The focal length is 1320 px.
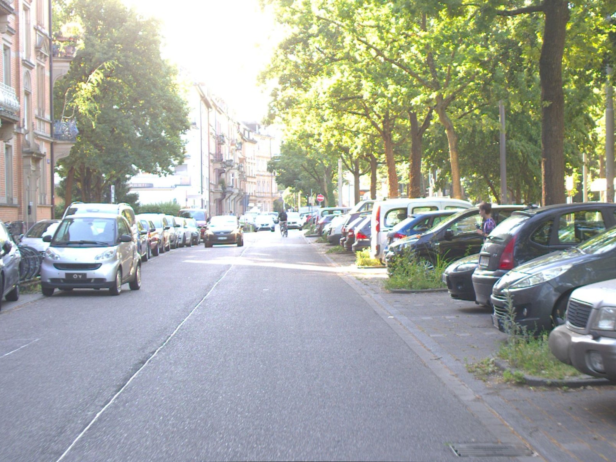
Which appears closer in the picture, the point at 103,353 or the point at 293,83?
the point at 103,353

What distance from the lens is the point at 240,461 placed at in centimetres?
813

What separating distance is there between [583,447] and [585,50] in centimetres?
1922

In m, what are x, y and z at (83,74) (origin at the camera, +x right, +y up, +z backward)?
(-12.04, 8.33, -70.58)

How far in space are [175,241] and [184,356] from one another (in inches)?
1506

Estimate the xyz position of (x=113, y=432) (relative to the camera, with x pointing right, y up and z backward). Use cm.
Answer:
(-135, -139, -912)

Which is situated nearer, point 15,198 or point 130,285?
point 130,285

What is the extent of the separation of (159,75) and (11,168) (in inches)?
924

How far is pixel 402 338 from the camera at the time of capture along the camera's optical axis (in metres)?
16.0

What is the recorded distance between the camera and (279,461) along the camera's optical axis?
8.10m

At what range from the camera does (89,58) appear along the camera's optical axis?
70.4m

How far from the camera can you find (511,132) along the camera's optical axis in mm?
62807

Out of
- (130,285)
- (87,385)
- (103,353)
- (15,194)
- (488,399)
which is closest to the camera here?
(488,399)

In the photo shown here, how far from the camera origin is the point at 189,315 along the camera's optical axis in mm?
19659

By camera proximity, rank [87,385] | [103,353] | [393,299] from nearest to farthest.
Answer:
[87,385]
[103,353]
[393,299]

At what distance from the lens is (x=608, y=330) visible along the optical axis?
9209 millimetres

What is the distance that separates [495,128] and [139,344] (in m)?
45.0

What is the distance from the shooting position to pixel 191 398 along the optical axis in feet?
35.7

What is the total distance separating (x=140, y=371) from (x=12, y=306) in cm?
890

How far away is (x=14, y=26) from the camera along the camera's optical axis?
1744 inches

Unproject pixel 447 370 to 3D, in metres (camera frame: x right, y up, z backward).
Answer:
(1.34, -1.33, -12.71)

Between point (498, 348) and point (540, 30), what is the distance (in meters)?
16.1

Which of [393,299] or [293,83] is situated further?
[293,83]
